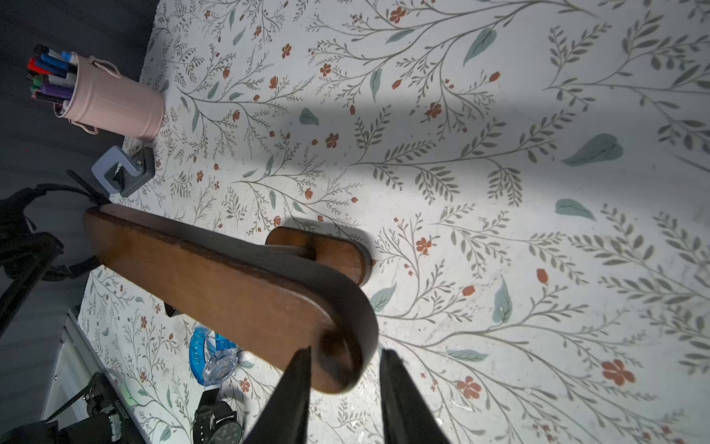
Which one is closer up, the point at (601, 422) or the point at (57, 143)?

Between the point at (57, 143) and the point at (601, 422), the nearer to the camera turns out to be the point at (601, 422).

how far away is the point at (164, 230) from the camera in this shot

The depth of the point at (164, 230) is 0.146 meters.

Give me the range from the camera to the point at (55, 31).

In camera coordinates, the point at (55, 31) has a depth of 0.449 meters.

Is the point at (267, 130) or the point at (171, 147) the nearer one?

Weighing the point at (267, 130) against the point at (171, 147) for camera distance, the nearer is the point at (267, 130).

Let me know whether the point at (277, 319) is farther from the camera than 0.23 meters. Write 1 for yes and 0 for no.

0

